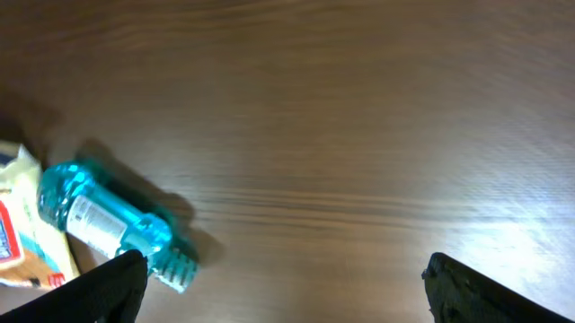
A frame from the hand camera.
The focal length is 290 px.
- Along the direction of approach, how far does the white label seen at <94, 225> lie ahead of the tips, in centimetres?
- Estimated 15.5cm.
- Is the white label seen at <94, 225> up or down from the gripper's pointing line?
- For pointing at the white label seen at <94, 225>, the required vertical shift in gripper coordinates is down.
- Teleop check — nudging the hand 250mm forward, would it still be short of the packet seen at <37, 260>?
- no
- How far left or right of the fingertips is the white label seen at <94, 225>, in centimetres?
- Estimate: 18.5cm to the left.
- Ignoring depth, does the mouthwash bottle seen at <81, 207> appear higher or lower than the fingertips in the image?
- The mouthwash bottle seen at <81, 207> is higher in the image.
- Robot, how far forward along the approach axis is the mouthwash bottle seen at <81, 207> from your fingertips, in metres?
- That'd be 0.160m.
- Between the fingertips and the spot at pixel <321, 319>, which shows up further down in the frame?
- The spot at pixel <321, 319> is further down in the frame.
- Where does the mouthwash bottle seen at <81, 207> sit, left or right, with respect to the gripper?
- Left, no doubt.
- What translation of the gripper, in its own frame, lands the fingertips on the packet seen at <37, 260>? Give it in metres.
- The TCP reaches the packet seen at <37, 260> after a tool-frame translation of 0.291m to the left, 0.175m down and 0.184m forward.
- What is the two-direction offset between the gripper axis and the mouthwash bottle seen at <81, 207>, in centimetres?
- In the tool frame, pointing the fingers straight at the mouthwash bottle seen at <81, 207> calls for a shift of 19.6cm to the left and 8.5cm down.
